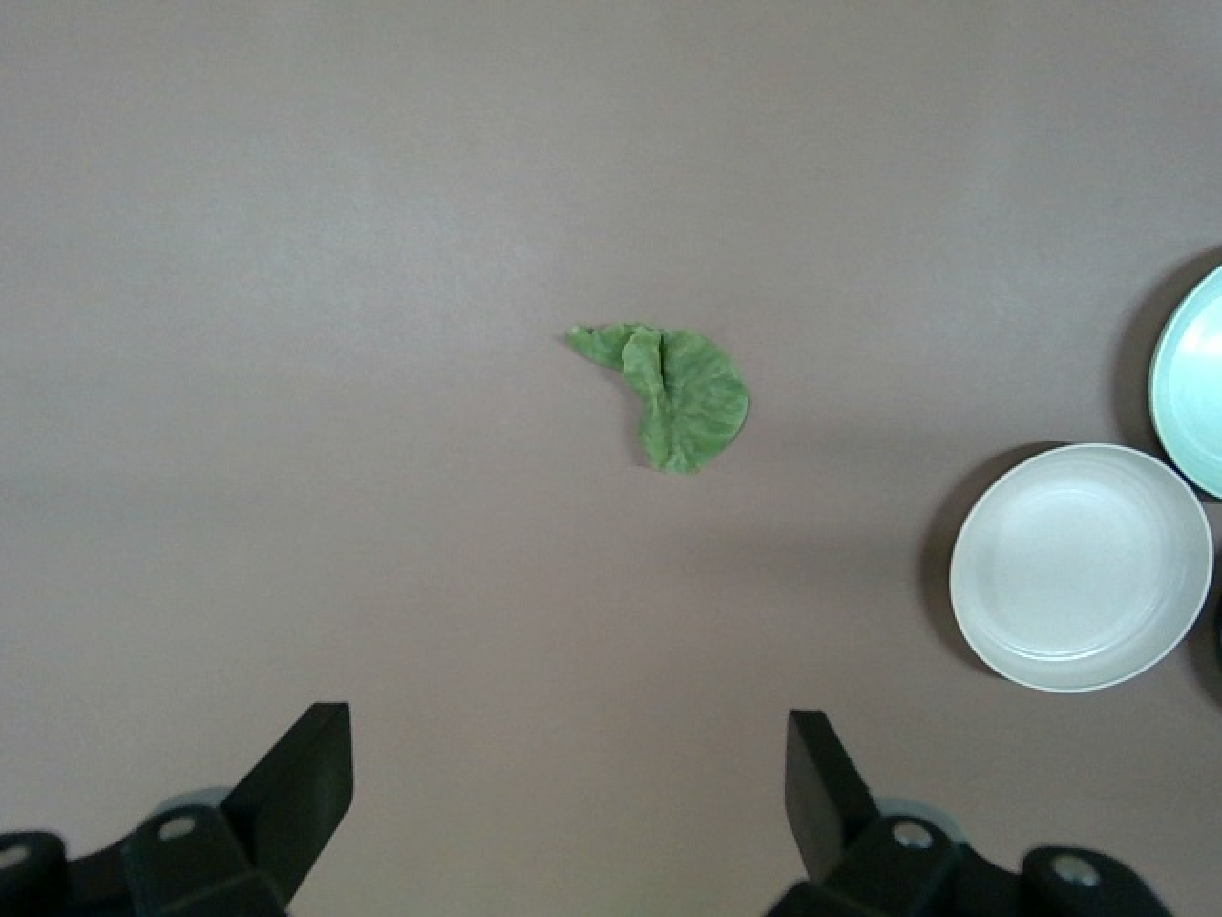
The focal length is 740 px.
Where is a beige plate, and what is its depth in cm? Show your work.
Location: (1083, 564)
Edge pixels: (1081, 444), (1081, 692)
Size in pixels = 692 − 444 = 248 px
Real size ≈ 19.9 cm
Depth = focal length × real size / size in pixels = 740 × 19.9 / 248 = 59.4 cm
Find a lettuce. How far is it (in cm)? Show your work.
Location: (673, 394)
Edge pixels: (629, 323), (718, 454)
Size in pixels = √((718 − 629)² + (454 − 323)²) = 158 px
Real size ≈ 12.1 cm
Depth = focal length × real size / size in pixels = 740 × 12.1 / 158 = 56.7 cm
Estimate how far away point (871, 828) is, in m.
0.110
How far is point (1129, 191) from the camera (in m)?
0.537
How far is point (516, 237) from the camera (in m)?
0.552
